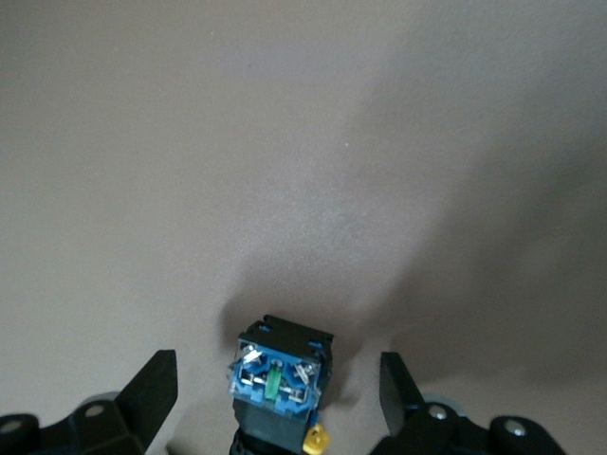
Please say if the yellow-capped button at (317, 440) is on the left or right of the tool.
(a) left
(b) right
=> (b)
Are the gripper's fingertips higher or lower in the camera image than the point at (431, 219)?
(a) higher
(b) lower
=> (b)
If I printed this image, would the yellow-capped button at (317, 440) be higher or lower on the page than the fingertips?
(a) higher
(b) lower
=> (b)
